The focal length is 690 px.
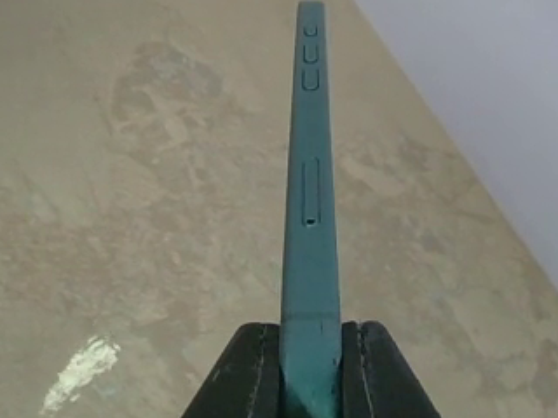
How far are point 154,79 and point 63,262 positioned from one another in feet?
0.393

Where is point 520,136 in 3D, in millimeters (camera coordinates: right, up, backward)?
(168, 50, -467)

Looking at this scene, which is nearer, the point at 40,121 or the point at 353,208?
the point at 40,121

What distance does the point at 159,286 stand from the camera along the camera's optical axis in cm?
36.3

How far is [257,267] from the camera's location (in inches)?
15.52

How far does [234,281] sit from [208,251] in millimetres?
22

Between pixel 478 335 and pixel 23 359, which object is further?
pixel 478 335

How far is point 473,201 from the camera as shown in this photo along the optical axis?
19.58 inches

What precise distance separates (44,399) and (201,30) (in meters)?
0.230

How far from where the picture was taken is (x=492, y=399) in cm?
44.8

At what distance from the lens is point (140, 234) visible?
0.366 meters

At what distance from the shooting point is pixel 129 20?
40.2 cm

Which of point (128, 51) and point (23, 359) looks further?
point (128, 51)

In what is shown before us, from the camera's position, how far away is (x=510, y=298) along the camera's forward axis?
484 millimetres

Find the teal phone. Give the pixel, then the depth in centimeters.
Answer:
[311, 199], 11.0 centimeters

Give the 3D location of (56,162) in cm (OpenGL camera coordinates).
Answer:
(-11.4, 2.4, -35.5)

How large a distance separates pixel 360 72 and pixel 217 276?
19.1cm

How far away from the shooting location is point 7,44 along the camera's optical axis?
0.361 metres
